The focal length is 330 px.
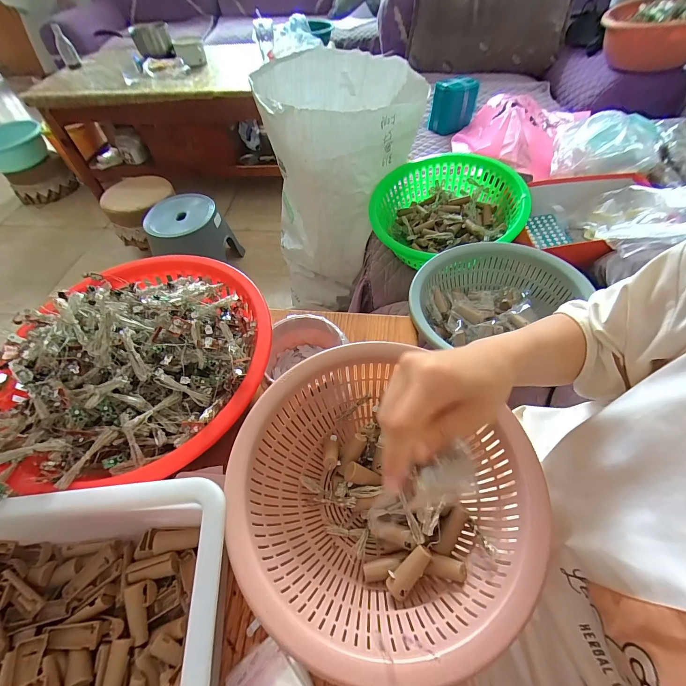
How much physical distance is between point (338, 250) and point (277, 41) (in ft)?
3.962

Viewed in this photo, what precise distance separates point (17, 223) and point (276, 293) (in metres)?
1.419

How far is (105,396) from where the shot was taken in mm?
340

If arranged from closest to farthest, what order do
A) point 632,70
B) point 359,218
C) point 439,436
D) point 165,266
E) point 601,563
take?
1. point 439,436
2. point 601,563
3. point 165,266
4. point 359,218
5. point 632,70

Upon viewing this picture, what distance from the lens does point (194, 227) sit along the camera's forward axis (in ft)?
3.920

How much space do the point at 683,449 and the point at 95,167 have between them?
83.16 inches

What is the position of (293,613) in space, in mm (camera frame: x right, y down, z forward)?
(-39, 212, 255)

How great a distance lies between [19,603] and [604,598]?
1.614ft

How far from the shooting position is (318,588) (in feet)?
1.026

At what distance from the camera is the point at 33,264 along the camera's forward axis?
1.393 meters

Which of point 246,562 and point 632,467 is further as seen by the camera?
point 246,562

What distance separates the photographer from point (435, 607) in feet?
0.967

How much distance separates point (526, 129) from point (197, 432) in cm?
104.2

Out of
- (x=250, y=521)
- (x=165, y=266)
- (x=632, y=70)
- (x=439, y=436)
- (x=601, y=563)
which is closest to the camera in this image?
(x=439, y=436)

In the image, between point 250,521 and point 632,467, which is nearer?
point 632,467

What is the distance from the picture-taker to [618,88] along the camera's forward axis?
1.045m

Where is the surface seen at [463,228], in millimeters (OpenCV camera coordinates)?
(270, -256, 729)

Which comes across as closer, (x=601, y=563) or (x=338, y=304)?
(x=601, y=563)

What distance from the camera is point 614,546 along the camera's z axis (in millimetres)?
233

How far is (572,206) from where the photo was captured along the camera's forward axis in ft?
2.370

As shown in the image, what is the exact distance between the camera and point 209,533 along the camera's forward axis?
276mm

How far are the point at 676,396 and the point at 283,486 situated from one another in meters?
0.354

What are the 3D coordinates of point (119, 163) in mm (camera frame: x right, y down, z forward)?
(-1048, -841, 1526)
